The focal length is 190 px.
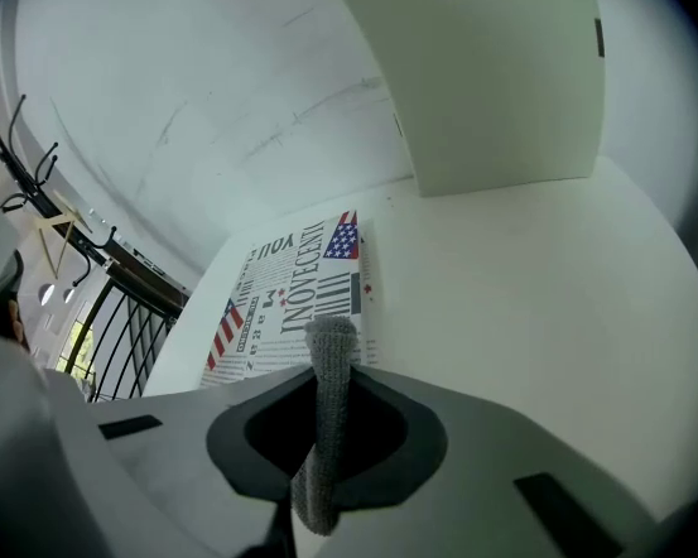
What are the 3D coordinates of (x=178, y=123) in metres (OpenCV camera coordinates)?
(-0.304, -0.287, 0.207)

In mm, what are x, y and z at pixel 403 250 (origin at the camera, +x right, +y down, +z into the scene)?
(57, -29, 195)

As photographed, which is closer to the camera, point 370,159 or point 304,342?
point 304,342

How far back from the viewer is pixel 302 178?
29.5 cm

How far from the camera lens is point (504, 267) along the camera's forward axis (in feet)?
0.46

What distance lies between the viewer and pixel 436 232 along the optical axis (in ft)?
0.62

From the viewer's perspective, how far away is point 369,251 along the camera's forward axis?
213 mm

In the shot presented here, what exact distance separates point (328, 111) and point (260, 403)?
0.30 m

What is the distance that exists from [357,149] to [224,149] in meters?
0.24

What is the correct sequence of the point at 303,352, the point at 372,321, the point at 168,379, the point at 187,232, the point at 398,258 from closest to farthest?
1. the point at 303,352
2. the point at 372,321
3. the point at 398,258
4. the point at 168,379
5. the point at 187,232

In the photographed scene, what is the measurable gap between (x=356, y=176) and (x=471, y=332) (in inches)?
10.30

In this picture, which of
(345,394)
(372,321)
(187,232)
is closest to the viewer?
(345,394)

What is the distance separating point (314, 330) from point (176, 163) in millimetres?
494

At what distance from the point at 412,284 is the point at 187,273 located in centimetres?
110.7

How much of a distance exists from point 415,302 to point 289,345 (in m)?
0.11

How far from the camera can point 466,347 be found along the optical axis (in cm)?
12.1

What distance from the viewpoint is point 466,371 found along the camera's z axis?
0.11 meters

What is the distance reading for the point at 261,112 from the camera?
0.671ft

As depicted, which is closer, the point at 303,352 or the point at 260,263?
the point at 303,352

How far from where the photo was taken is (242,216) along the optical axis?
1.298 feet

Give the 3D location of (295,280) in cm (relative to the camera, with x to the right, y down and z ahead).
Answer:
(-5.1, 0.2, 18.1)

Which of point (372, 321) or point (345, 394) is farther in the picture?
point (372, 321)

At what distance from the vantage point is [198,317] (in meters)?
0.29
